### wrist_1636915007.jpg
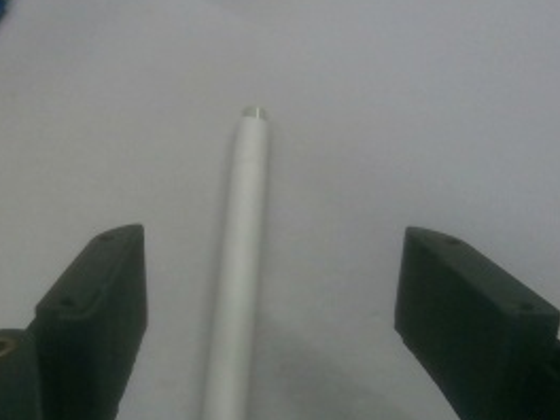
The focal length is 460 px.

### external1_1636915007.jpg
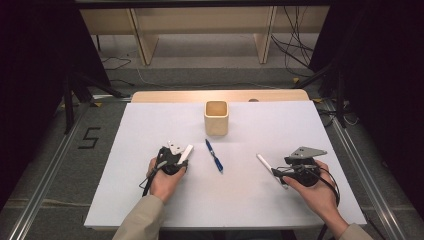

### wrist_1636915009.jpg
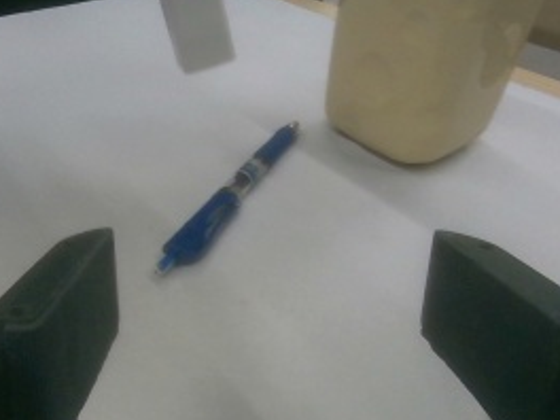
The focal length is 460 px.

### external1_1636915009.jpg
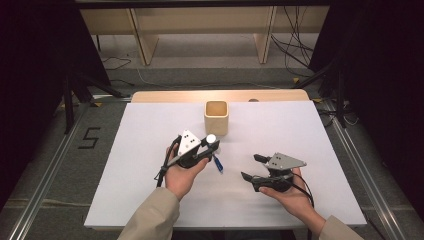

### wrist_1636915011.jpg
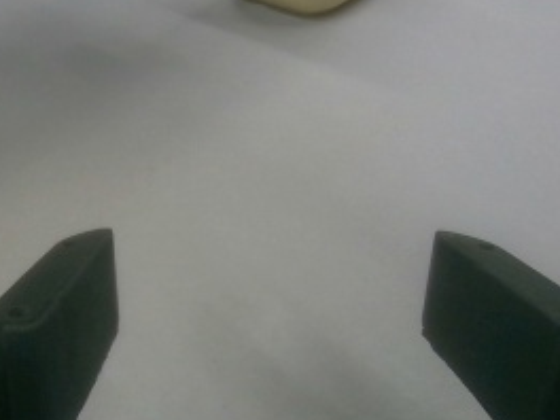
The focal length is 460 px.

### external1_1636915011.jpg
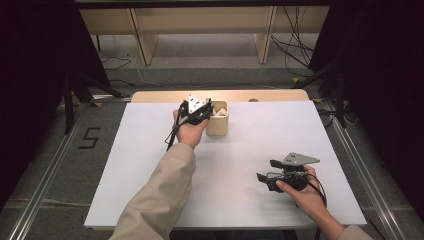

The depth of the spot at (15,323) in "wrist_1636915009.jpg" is 6.1 centimetres.
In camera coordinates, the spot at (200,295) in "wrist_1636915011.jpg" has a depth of 15.0 centimetres.
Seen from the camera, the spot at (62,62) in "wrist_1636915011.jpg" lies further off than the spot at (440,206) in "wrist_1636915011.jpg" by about 8.4 centimetres.
